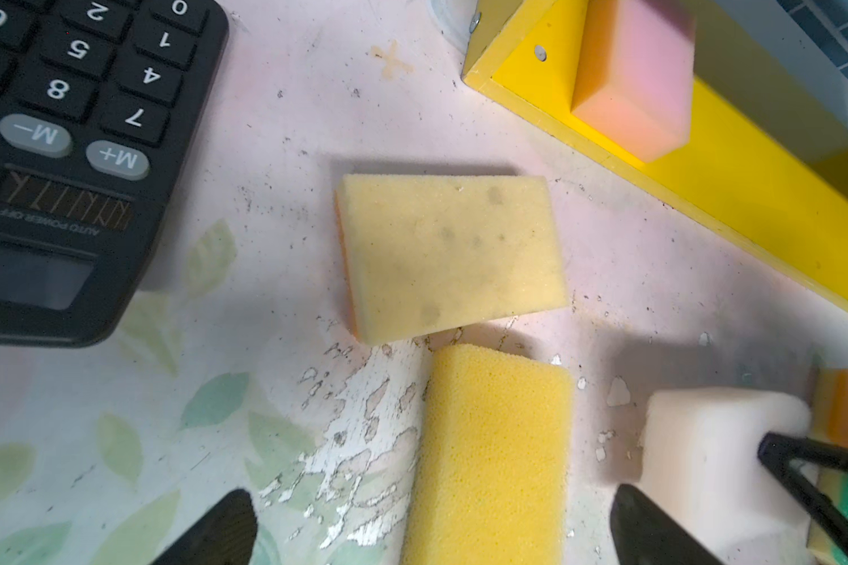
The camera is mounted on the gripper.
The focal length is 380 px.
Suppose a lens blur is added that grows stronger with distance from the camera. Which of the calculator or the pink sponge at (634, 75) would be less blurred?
The calculator
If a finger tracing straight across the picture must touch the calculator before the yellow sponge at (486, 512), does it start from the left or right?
Left
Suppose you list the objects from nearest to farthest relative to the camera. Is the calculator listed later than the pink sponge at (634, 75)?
No
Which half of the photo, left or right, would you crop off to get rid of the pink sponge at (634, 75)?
Right
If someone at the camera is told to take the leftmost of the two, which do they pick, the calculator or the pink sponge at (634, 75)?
The calculator
